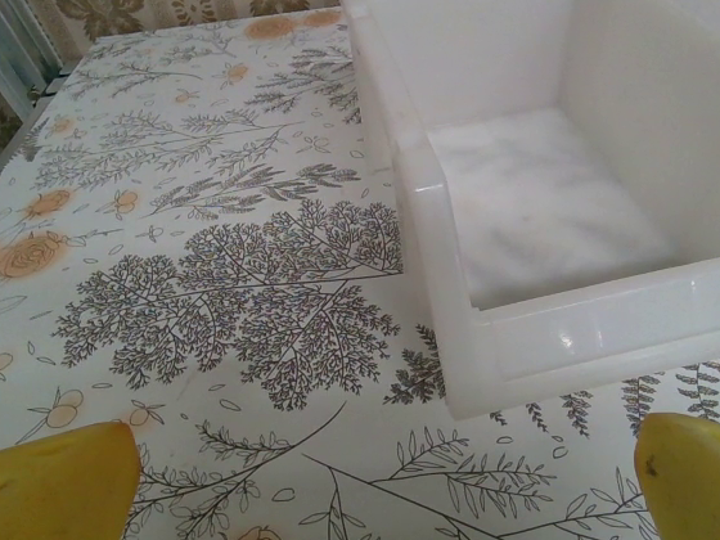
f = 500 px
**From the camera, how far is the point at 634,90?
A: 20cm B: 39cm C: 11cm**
A

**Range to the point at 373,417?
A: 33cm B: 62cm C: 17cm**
C

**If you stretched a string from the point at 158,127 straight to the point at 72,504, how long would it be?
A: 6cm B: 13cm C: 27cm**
C

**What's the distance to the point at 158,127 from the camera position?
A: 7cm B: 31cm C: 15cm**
B

